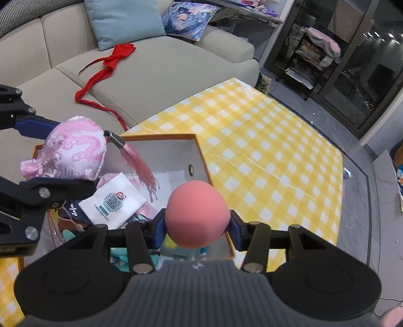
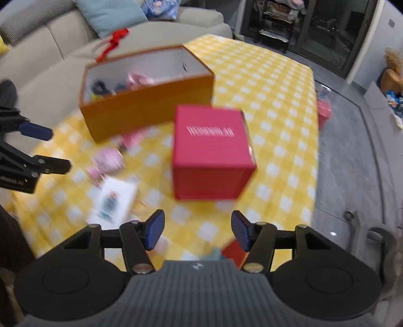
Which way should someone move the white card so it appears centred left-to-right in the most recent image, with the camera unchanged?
right

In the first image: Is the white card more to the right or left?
left

